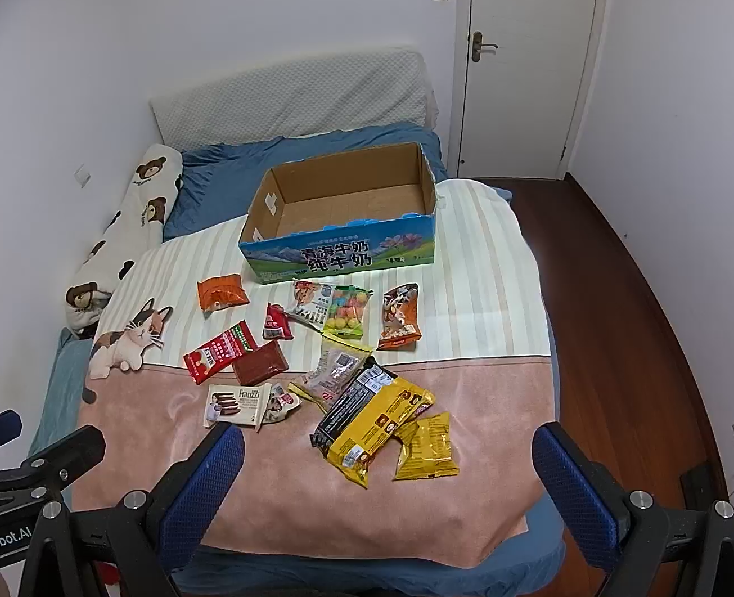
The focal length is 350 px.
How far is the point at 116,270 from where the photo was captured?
1.041m

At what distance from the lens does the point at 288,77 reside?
1.489 metres

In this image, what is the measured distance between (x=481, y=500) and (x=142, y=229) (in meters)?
1.494

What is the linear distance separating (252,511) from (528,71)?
7.292 ft

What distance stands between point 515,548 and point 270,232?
2.641ft

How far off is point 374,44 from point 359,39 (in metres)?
0.084

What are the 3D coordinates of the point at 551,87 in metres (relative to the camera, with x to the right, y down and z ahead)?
(1.059, -1.286, 1.572)

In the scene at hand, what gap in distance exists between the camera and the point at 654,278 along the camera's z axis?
1.392 metres

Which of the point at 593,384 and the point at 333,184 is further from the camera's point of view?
the point at 593,384

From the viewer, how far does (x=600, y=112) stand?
1.510 meters

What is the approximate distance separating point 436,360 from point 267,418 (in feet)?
0.867

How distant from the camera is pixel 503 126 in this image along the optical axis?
182.9 cm

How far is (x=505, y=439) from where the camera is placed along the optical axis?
0.416m

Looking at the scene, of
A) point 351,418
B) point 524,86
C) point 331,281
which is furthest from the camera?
point 524,86

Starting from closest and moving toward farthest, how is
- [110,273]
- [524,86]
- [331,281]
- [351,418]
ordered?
[351,418], [331,281], [110,273], [524,86]

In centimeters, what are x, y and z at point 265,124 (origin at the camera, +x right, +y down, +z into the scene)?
(-55.9, -94.9, 166.6)

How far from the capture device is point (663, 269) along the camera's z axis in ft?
4.277

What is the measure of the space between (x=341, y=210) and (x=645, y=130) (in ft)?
5.520

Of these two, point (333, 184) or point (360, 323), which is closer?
point (360, 323)

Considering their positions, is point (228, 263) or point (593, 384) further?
point (593, 384)

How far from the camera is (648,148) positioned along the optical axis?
1.212 m

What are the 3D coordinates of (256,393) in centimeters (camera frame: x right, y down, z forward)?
(-17.0, 14.1, 49.8)

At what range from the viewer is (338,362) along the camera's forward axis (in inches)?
19.42
